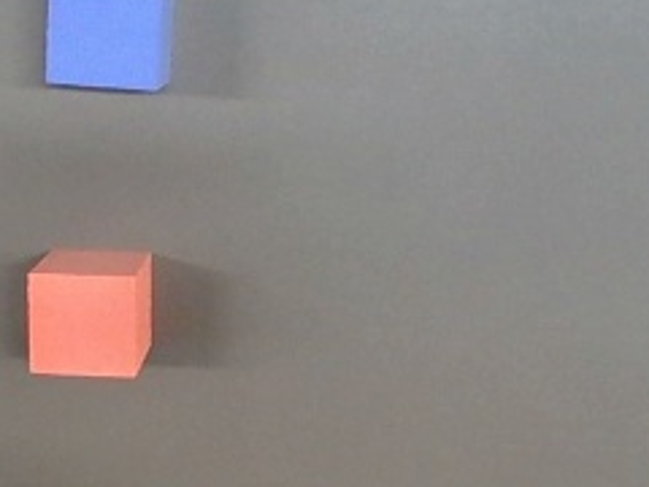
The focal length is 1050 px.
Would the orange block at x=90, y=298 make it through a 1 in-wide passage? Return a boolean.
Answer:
False
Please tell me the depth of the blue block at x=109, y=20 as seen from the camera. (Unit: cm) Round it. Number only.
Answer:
56
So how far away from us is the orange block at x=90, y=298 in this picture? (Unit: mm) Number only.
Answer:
591
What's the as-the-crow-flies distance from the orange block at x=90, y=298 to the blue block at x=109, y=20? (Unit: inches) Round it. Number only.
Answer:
6
